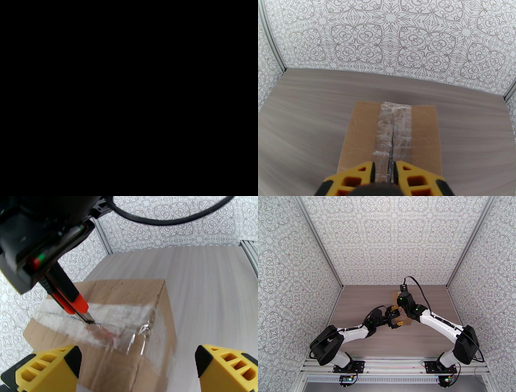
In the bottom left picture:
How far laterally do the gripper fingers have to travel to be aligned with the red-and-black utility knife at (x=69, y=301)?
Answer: 6.3 cm to the left
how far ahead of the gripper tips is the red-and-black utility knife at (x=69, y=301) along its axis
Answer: 4.0 cm
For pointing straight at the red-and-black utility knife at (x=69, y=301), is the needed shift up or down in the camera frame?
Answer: up
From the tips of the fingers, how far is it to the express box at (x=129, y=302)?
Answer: 7.2 cm
